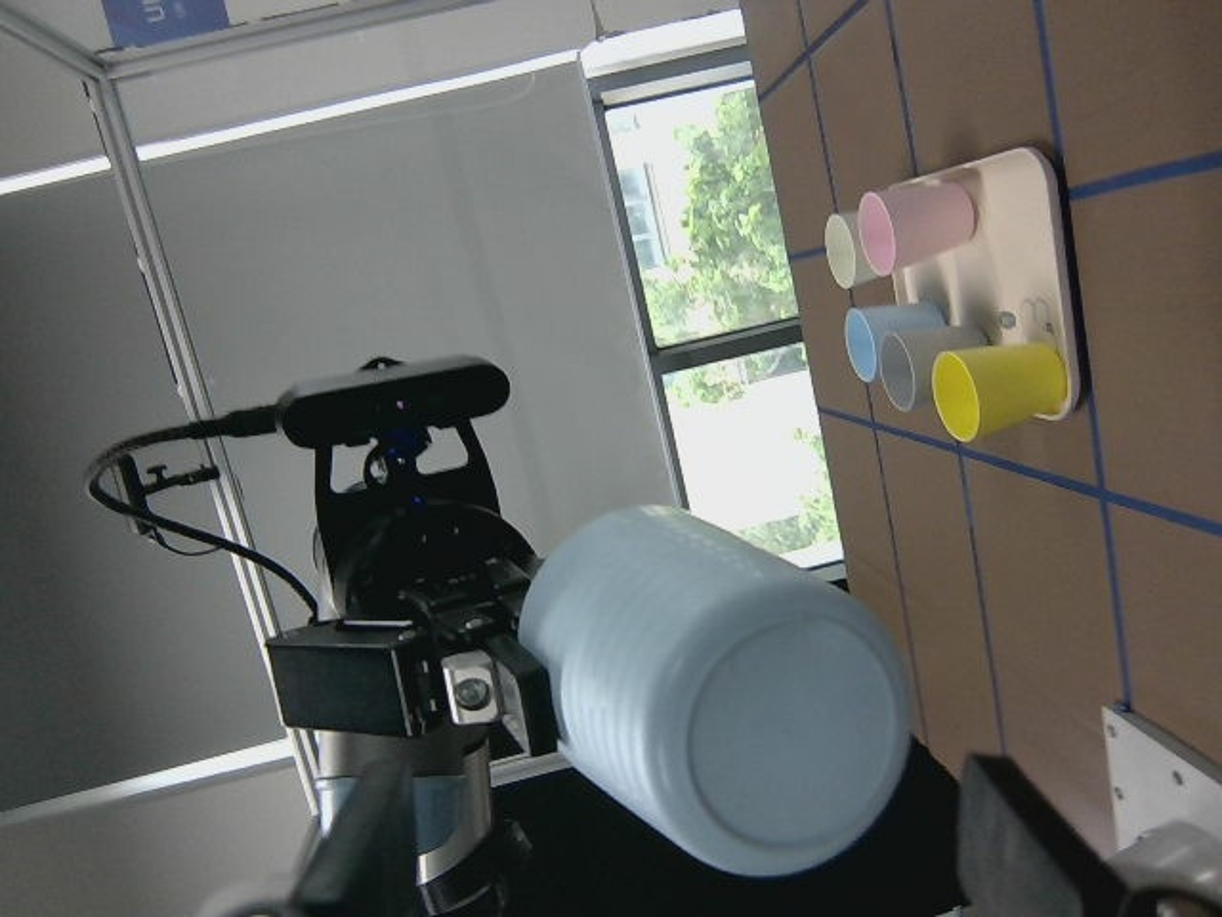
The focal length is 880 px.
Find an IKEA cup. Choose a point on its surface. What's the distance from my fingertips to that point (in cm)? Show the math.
Where the fingertips would meet: at (682, 785), depth ≈ 16.0 cm
IKEA cup: at (986, 386), depth ≈ 69.7 cm
Ahead = object depth - fingertip depth = 69.7 - 16.0 = 53.7 cm
Right of the fingertips ≈ 27.6 cm
Down from the fingertips ≈ -11.2 cm
Straight-line distance = sqrt(ahead^2 + right^2 + down^2) = sqrt(53.7^2 + 27.6^2 + (-11.2)^2) = 61.4 cm
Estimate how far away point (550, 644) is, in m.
0.210
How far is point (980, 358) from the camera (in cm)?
71.1
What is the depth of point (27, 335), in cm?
203.3
